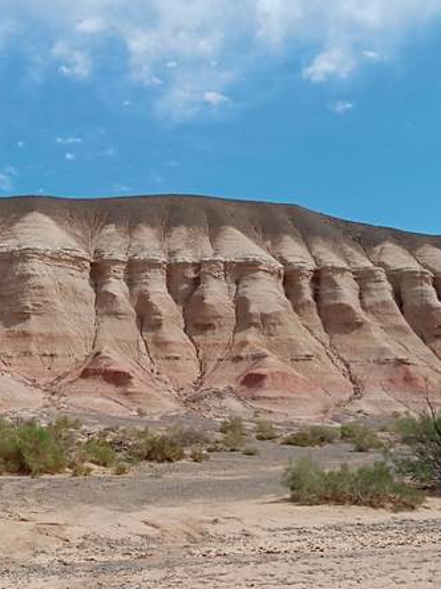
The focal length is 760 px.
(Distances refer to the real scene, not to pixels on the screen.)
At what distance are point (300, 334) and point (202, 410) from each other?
1335cm

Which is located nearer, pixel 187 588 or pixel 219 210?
pixel 187 588

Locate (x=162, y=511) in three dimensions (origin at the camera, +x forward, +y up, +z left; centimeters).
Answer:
(1342, -392, 104)

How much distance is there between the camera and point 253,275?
6363 centimetres

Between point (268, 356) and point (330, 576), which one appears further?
point (268, 356)

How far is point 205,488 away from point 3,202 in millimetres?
53401

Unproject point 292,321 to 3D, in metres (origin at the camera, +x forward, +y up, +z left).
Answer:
(61.03, -2.18, -5.68)

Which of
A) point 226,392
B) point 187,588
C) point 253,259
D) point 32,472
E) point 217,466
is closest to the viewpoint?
point 187,588

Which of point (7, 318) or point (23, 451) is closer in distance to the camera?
point (23, 451)

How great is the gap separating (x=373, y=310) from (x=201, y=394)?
64.9ft

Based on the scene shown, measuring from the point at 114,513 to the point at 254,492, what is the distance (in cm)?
494

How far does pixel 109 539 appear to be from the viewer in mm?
11014

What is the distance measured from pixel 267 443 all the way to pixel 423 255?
144 feet

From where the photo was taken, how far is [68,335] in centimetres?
5520

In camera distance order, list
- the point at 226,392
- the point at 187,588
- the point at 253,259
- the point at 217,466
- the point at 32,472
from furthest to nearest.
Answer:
the point at 253,259, the point at 226,392, the point at 217,466, the point at 32,472, the point at 187,588

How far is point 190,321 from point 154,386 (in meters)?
9.26

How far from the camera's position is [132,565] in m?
9.01

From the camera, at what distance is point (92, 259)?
62.3m

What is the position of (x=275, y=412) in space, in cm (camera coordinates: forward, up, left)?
(5096, -797, -366)

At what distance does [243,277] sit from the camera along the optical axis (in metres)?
63.7

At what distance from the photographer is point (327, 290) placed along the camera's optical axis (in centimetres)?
6534

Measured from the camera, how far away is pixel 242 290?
6254 centimetres

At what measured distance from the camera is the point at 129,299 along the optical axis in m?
60.6
